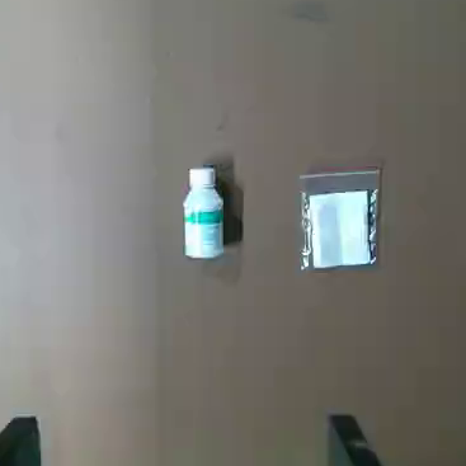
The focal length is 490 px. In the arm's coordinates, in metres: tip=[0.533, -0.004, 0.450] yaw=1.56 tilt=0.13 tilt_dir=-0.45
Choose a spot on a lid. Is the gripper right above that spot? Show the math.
Lid: pixel (203, 175)
Where the gripper would land: (229, 205)
Offset right in the picture ≈ -0.028 m
Offset up in the picture ≈ 0.039 m
Picture right, in the arm's axes = (cos(yaw), sin(yaw)) = (cos(1.56), sin(1.56)) = (0.011, 1.000)
Picture up, in the arm's axes = (-sin(yaw), cos(yaw)) = (-1.000, 0.011)
Move = offset right × picture right + offset up × picture up = -0.028 × (0.011, 1.000) + 0.039 × (-1.000, 0.011) = (-0.039, -0.028) m
New position = tip + move = (0.533, -0.004) + (-0.039, -0.028) = (0.494, -0.032) m
Distance to move = √((-0.039)² + (-0.028)²) = 0.048 m
Lined up (within 0.02 m)? 0.048 ≥ 0.02, so no
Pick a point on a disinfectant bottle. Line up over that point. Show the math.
Disinfectant bottle: pixel (203, 203)
Where the gripper would land: (229, 205)
Offset right in the picture ≈ -0.028 m
Offset up in the picture ≈ 0.009 m
Picture right, in the arm's axes = (cos(yaw), sin(yaw)) = (cos(1.56), sin(1.56)) = (0.011, 1.000)
Picture up, in the arm's axes = (-sin(yaw), cos(yaw)) = (-1.000, 0.011)
Move = offset right × picture right + offset up × picture up = -0.028 × (0.011, 1.000) + 0.009 × (-1.000, 0.011) = (-0.009, -0.028) m
New position = tip + move = (0.533, -0.004) + (-0.009, -0.028) = (0.524, -0.032) m
Distance to move = √((-0.009)² + (-0.028)²) = 0.029 m
Lined up before moving (within 0.02 m)? 0.029 ≥ 0.02, so no
